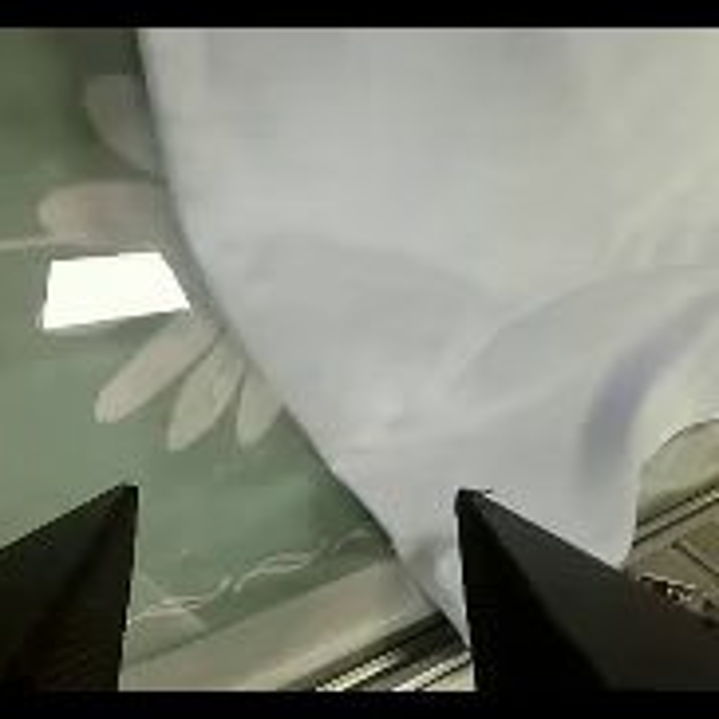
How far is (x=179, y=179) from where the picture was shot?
0.570 ft

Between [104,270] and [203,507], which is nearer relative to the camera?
[104,270]

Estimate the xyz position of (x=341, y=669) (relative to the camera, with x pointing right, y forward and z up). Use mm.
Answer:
(-6, 345, -113)

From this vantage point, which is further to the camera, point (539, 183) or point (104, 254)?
point (539, 183)

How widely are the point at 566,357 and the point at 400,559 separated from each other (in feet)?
0.284

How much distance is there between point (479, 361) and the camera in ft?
0.919

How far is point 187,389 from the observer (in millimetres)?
208

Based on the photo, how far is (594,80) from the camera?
0.237 m

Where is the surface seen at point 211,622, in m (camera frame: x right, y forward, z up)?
(-0.042, 0.269, -0.075)

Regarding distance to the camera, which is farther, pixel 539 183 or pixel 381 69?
pixel 539 183

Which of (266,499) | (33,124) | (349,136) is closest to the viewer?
(33,124)

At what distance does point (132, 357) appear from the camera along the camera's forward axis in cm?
19.2

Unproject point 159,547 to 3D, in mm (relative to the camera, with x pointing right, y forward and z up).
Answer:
(-50, 234, -47)

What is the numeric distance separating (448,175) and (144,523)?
0.109m

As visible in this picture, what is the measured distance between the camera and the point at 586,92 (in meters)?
0.238

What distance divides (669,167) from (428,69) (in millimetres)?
117

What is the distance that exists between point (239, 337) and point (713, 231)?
192mm

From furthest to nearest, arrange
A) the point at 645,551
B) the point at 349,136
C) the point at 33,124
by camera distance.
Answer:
1. the point at 645,551
2. the point at 349,136
3. the point at 33,124

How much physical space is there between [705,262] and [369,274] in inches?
6.46

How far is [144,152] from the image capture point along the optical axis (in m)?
0.166

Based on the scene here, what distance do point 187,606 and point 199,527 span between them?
0.031 metres

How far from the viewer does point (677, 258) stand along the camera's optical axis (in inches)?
12.66

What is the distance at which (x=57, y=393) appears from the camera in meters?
0.185
